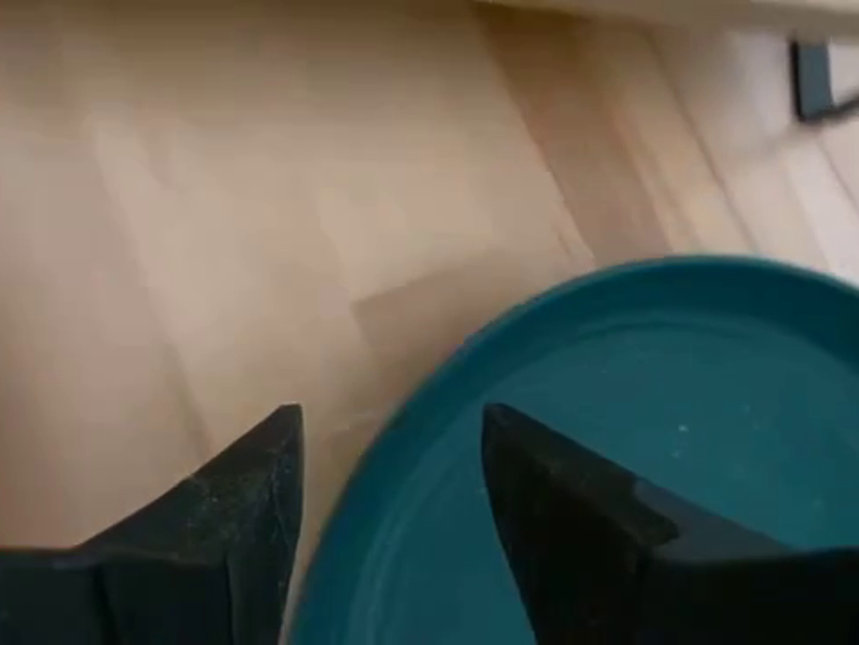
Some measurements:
Along where the gripper points, the separation between its tips and the teal plate at pixel (636,447) is 1 inch.
The side of the gripper that the teal plate at pixel (636,447) is on is the right.
